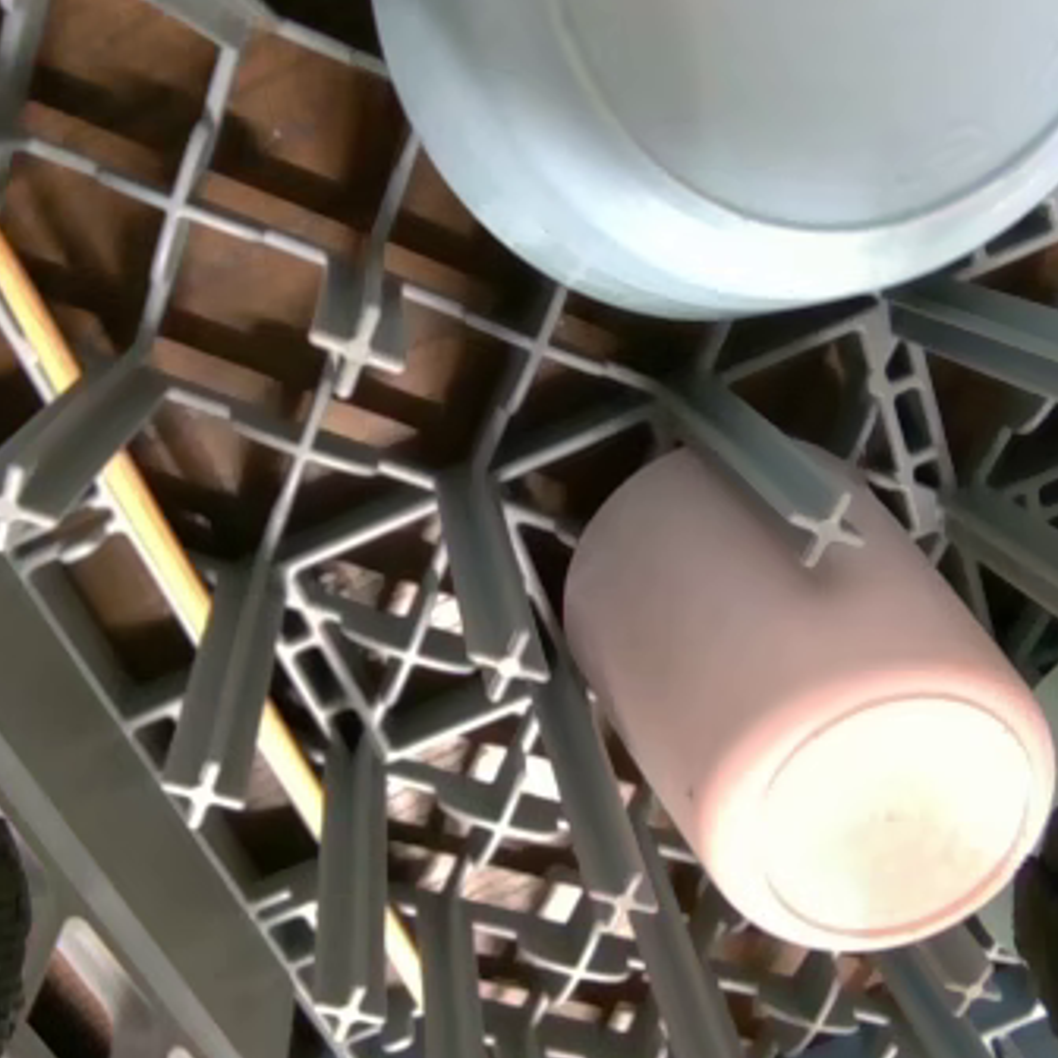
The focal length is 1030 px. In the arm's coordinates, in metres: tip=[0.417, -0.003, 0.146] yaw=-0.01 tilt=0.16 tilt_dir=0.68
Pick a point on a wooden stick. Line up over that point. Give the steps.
Wooden stick: pixel (177, 577)
Where the gripper would land: (434, 495)
Error right in the picture ≈ -0.057 m
Error up in the picture ≈ -0.021 m
Picture right, in the arm's axes = (cos(yaw), sin(yaw)) = (cos(-0.01), sin(-0.01)) = (1.000, -0.010)
Picture up, in the arm's axes = (-sin(yaw), cos(yaw)) = (0.010, 1.000)
Move = error right × picture right + error up × picture up = -0.057 × (1.000, -0.010) + (-0.021) × (0.010, 1.000) = (-0.057, -0.020) m
Goal = tip + move = (0.417, -0.003) + (-0.057, -0.020) = (0.360, -0.023) m
Distance to move = √((-0.057)² + (-0.020)²) = 0.060 m
Lined up before moving (within 0.02 m)? 0.060 ≥ 0.02, so no
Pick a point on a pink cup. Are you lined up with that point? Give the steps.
Pink cup: pixel (813, 694)
Where the gripper would land: (434, 495)
Error right in the picture ≈ 0.051 m
Error up in the picture ≈ -0.007 m
Picture right, in the arm's axes = (cos(yaw), sin(yaw)) = (cos(-0.01), sin(-0.01)) = (1.000, -0.010)
Picture up, in the arm's axes = (-sin(yaw), cos(yaw)) = (0.010, 1.000)
Move = error right × picture right + error up × picture up = 0.051 × (1.000, -0.010) + (-0.007) × (0.010, 1.000) = (0.051, -0.008) m
Goal = tip + move = (0.417, -0.003) + (0.051, -0.008) = (0.468, -0.011) m
Distance to move = √(0.051² + (-0.008)²) = 0.052 m
Lined up (within 0.02 m)? 0.052 ≥ 0.02, so no
